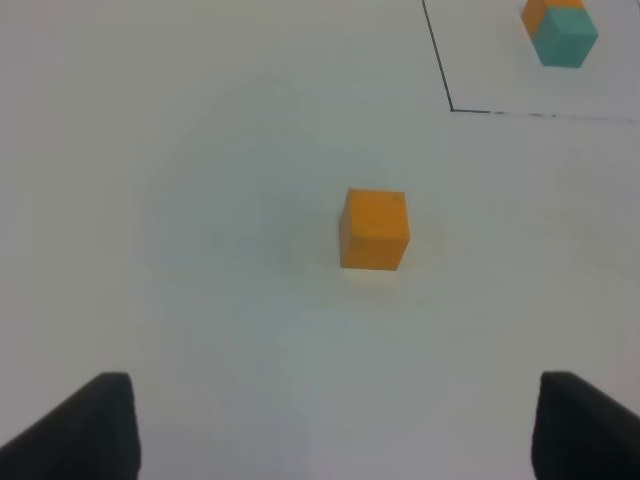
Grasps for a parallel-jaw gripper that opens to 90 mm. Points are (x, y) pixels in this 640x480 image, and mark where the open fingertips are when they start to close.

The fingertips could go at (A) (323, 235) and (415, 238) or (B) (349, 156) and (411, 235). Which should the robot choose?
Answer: A

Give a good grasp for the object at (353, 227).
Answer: [[325, 236], [412, 242]]

